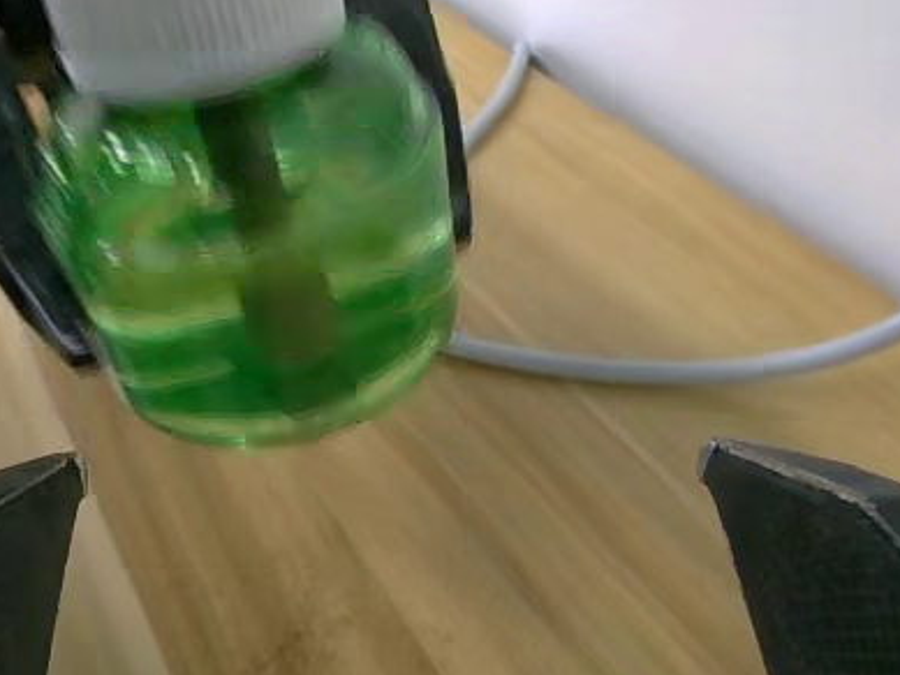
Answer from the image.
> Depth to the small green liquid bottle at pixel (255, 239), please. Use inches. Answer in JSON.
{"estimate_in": 3.6}
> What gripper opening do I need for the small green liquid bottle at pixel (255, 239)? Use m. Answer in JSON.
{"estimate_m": 0.040}
